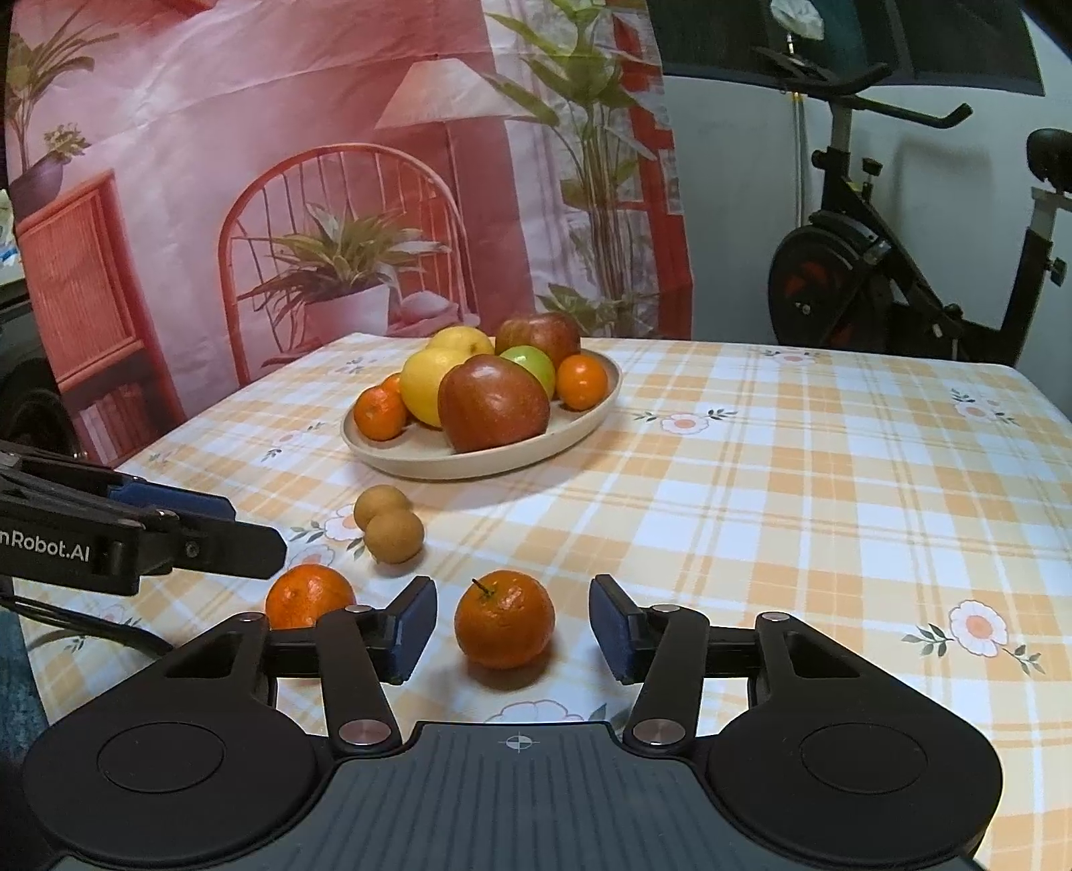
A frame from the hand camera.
how wide the dark red apple seen at 493,403 is (millimetres)? No need to be exact. Answer in JSON.
=> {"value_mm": 59}
How much jaw opening does the small brown fruit seen at 392,537 require (millimetres)? No need to be exact. Answer in JSON.
=> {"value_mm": 28}
Give me the range from the camera to the small brown fruit seen at 392,537. Give it in millimetres. No need to be exact. Answer in JSON.
=> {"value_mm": 227}
